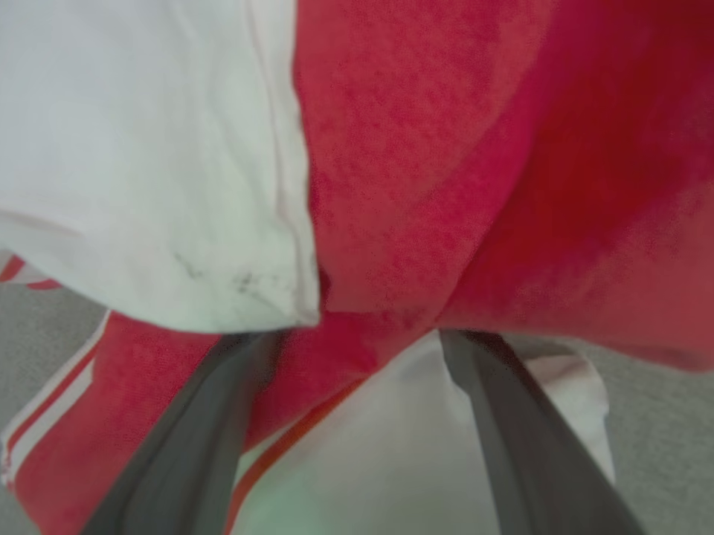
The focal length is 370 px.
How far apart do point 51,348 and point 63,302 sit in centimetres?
1.8

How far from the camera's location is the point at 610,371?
9.9 cm

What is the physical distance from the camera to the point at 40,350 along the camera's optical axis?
13.5 cm

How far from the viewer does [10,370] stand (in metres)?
0.138

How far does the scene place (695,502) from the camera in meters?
0.096

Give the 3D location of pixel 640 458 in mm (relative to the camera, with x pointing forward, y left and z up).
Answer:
(98, -76, -51)

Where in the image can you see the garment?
[466, 186]

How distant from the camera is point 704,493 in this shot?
9.6 cm

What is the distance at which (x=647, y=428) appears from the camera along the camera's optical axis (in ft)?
0.321

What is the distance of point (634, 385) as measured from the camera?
0.098 metres

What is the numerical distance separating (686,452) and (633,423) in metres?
0.016

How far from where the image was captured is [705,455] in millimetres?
96

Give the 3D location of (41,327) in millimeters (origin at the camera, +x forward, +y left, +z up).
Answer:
(135, 124, -24)
